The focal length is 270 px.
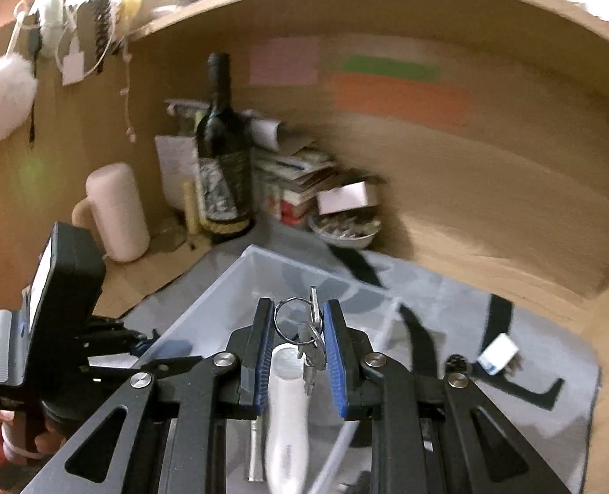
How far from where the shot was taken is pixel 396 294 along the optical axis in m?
0.34

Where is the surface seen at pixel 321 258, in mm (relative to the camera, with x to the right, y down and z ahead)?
(23, 15, 381)

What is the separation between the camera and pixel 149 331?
272 millimetres

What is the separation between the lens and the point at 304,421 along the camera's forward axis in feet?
0.61

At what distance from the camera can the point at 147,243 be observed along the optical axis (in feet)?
1.33

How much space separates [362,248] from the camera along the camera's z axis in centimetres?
40.3

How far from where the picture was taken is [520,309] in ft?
0.97

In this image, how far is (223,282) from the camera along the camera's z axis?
0.823 ft

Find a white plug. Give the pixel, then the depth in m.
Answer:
(498, 354), 0.226 m

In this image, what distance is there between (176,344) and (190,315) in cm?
2.9

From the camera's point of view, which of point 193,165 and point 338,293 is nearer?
point 338,293

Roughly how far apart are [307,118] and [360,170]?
128mm

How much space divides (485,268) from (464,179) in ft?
0.49

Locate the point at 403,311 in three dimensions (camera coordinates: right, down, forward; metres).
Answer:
(0.124, 0.081, 0.318)

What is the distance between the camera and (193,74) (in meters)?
0.40

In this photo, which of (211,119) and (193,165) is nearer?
(211,119)

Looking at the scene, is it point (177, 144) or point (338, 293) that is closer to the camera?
point (338, 293)

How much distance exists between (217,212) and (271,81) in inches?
10.54
